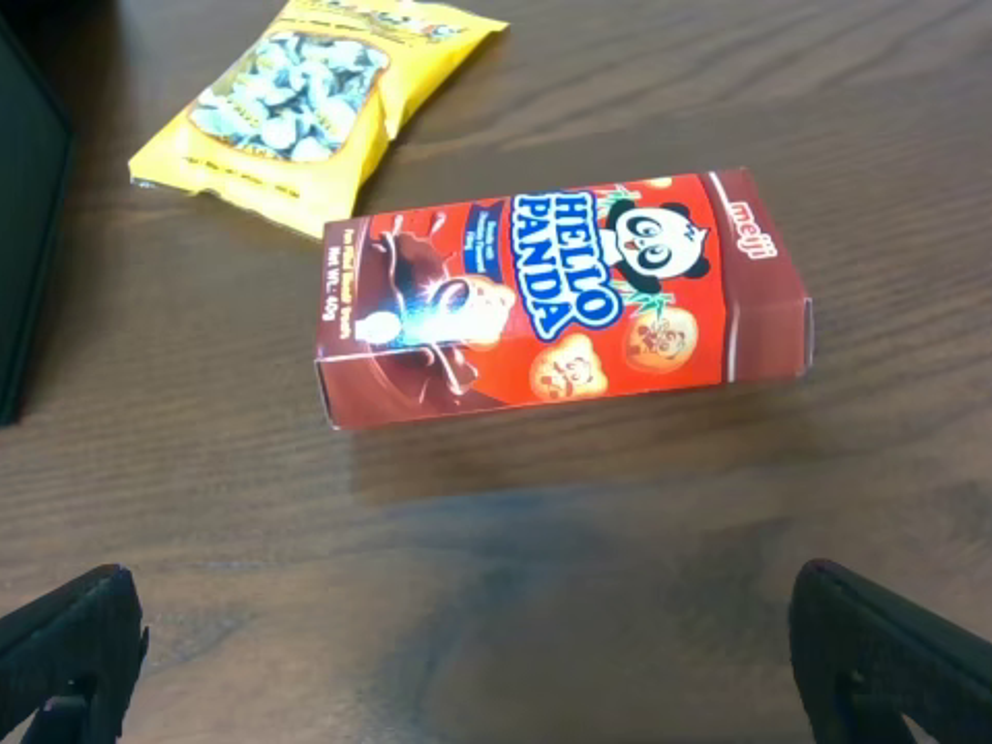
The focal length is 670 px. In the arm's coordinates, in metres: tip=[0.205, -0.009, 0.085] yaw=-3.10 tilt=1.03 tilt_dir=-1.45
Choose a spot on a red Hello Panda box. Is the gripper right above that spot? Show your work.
Red Hello Panda box: at (596, 290)
Spot straight below the gripper: (502, 710)
Error right in the picture ~ 0.033 m
Error up in the picture ~ 0.103 m
Picture right, in the arm's axes = (cos(yaw), sin(yaw)) = (cos(-3.10), sin(-3.10)) = (-0.999, -0.042)
Picture up, in the arm's axes = (-sin(yaw), cos(yaw)) = (0.042, -0.999)
Move = error right * picture right + error up * picture up = 0.033 * (-0.999, -0.042) + 0.103 * (0.042, -0.999) = (-0.029, -0.104) m
New position = tip + move = (0.205, -0.009) + (-0.029, -0.104) = (0.176, -0.113) m
Distance to move = sqrt((-0.029)**2 + (-0.104)**2) = 0.108 m
Lined up (within 0.02 m)? 0.108 >= 0.02, so no
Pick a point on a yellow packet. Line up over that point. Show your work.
Yellow packet: at (275, 143)
Spot straight below the gripper: (502, 710)
Error right in the picture ~ -0.085 m
Error up in the picture ~ 0.210 m
Picture right, in the arm's axes = (cos(yaw), sin(yaw)) = (cos(-3.10), sin(-3.10)) = (-0.999, -0.042)
Picture up, in the arm's axes = (-sin(yaw), cos(yaw)) = (0.042, -0.999)
Move = error right * picture right + error up * picture up = -0.085 * (-0.999, -0.042) + 0.210 * (0.042, -0.999) = (0.094, -0.206) m
New position = tip + move = (0.205, -0.009) + (0.094, -0.206) = (0.299, -0.215) m
Distance to move = sqrt(0.094**2 + (-0.206)**2) = 0.226 m
Lined up to begin with (within 0.02 m)? 0.226 >= 0.02, so no
